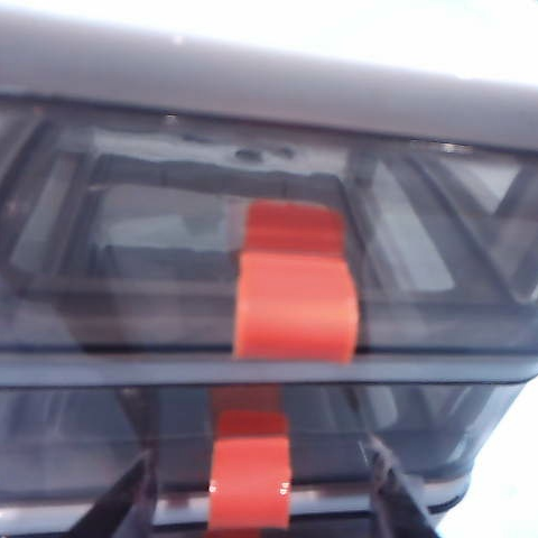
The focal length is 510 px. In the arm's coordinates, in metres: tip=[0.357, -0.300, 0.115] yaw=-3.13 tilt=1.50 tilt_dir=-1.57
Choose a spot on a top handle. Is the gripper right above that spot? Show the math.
Top handle: pixel (295, 304)
Spot straight below the gripper: (252, 519)
Error right in the picture ≈ 0.001 m
Error up in the picture ≈ 0.016 m
Picture right, in the arm's axes = (cos(yaw), sin(yaw)) = (cos(-3.13), sin(-3.13)) = (-1.000, -0.012)
Picture up, in the arm's axes = (-sin(yaw), cos(yaw)) = (0.012, -1.000)
Move = error right * picture right + error up * picture up = 0.001 * (-1.000, -0.012) + 0.016 * (0.012, -1.000) = (-0.001, -0.016) m
New position = tip + move = (0.357, -0.300) + (-0.001, -0.016) = (0.356, -0.316) m
Distance to move = sqrt((-0.001)^2 + (-0.016)^2) = 0.016 m
Lined up (within 0.02 m)? 0.016 < 0.02, so yes
